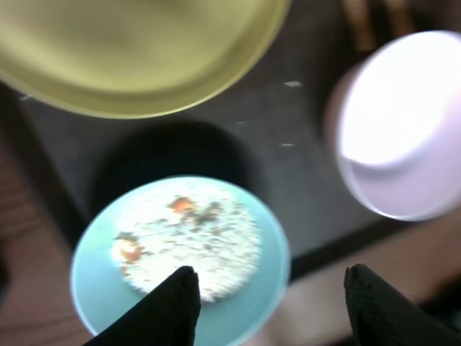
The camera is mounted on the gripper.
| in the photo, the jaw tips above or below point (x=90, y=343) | above |
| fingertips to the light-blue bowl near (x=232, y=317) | left by 2.4cm, down by 11.5cm, forward by 8.0cm |
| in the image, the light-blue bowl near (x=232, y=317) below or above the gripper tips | below |
